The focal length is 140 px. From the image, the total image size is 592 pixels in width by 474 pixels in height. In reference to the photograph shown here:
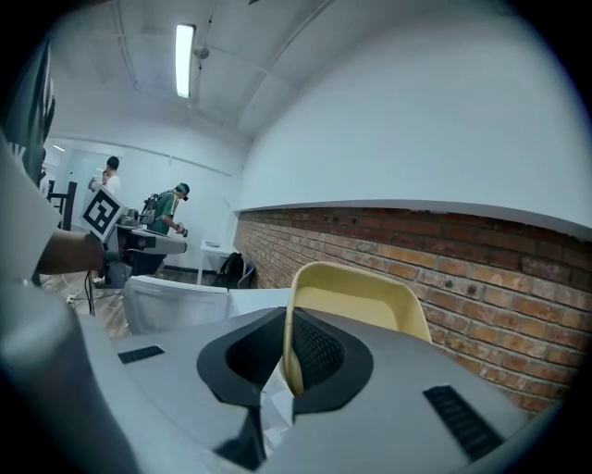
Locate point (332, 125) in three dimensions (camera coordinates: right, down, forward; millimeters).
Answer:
(232, -692, 704)

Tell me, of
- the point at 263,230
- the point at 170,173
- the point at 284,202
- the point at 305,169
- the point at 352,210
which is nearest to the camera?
the point at 352,210

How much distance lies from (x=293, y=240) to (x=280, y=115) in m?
1.812

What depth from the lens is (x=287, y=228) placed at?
3.776ft

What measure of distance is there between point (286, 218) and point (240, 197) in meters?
1.394

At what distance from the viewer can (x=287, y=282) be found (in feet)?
3.319

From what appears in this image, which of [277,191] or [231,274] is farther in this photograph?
[231,274]

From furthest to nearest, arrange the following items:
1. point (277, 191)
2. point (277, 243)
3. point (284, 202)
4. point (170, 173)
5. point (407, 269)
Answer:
1. point (170, 173)
2. point (277, 243)
3. point (277, 191)
4. point (284, 202)
5. point (407, 269)

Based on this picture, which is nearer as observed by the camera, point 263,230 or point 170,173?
point 263,230

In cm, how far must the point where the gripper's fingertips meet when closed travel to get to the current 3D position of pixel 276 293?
43.6

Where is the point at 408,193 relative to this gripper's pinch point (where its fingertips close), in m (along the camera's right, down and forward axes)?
(0.373, -0.198, 0.258)

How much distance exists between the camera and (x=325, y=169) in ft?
2.294

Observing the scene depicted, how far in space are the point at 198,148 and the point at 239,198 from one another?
1336 millimetres

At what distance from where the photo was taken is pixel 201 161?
7.030ft

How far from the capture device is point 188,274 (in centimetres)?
218.5

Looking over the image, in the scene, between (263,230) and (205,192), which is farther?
(205,192)

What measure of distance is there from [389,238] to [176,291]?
795 millimetres

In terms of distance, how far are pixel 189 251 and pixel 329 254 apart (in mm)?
2676

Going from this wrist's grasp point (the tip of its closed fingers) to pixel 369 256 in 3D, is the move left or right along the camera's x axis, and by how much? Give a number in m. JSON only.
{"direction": "right", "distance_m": 0.336}

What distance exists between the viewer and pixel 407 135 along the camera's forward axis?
36.3 centimetres

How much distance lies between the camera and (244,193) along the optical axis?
2.020m

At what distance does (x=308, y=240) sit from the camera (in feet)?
3.000

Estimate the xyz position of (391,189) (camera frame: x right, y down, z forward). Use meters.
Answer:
(0.336, -0.169, 0.412)

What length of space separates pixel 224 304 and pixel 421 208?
0.754 meters

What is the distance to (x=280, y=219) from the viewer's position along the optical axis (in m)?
1.274

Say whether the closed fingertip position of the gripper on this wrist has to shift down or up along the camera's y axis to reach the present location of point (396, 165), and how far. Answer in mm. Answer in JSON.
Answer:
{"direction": "up", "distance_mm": 315}

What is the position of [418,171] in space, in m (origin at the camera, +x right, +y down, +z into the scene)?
(0.402, -0.215, 0.338)
